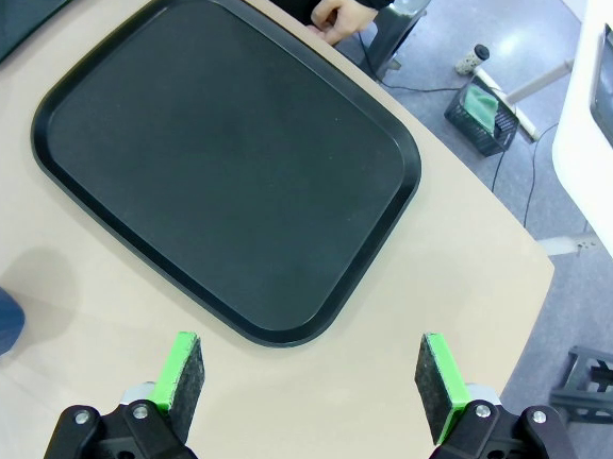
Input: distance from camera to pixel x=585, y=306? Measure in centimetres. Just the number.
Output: 161.4
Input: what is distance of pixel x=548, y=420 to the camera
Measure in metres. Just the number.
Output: 0.080
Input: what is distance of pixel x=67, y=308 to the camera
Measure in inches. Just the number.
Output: 11.3
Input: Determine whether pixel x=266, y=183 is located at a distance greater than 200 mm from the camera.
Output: Yes
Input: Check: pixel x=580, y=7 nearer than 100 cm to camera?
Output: No
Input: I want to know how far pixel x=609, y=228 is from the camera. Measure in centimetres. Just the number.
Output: 51.5
